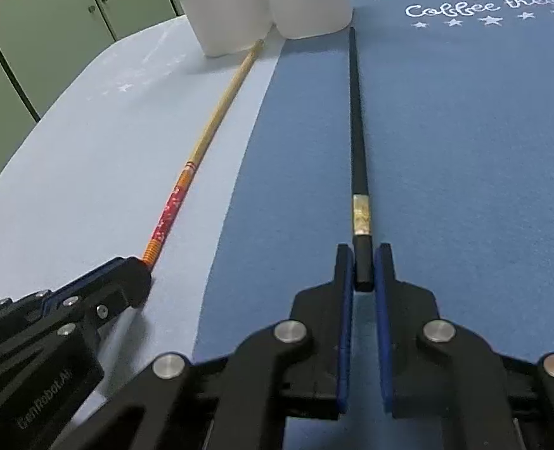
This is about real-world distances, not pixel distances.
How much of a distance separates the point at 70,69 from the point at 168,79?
1.358m

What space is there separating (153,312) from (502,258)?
14.7 cm

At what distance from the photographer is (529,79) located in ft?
0.578

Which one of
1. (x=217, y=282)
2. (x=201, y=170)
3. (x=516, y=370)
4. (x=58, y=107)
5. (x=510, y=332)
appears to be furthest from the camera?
(x=58, y=107)

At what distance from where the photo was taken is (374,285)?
0.114 m

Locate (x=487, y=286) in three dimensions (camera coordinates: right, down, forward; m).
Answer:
(0.073, 0.024, 0.122)

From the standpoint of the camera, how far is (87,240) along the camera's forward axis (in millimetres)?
220

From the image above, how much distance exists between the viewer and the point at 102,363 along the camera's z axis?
0.527ft

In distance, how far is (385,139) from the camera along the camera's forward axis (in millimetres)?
186

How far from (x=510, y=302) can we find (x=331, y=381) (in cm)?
8.2

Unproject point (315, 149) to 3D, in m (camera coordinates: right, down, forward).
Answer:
(0.020, -0.039, 0.200)

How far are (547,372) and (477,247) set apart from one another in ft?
0.272

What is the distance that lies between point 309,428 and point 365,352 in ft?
0.108

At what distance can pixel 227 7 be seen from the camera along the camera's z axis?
0.930 ft

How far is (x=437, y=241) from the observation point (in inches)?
5.57

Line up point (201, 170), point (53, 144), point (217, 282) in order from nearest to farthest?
point (217, 282) < point (201, 170) < point (53, 144)

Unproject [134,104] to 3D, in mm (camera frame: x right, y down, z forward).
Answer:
(-131, -100, 319)

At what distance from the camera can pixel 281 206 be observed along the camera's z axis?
0.598 feet

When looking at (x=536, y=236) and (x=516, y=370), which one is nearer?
(x=516, y=370)

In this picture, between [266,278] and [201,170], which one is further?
[201,170]

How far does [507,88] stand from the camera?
0.178 meters

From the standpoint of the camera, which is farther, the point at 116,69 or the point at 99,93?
the point at 116,69

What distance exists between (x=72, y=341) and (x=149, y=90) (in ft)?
0.898
